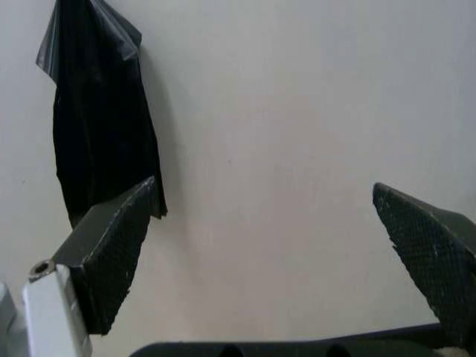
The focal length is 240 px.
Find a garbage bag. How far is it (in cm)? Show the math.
Pixel: (106, 152)
Edge pixels: (53, 117), (147, 103)
Size in the image = √((147 − 53)² + (117 − 103)²) = 95 px
True size ≈ 17.1 cm
Distance = focal length × true size / size in the image = 240 × 17.1 / 95 = 43.2 cm
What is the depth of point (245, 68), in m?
0.468
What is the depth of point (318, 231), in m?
0.535
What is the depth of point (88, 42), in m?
0.419
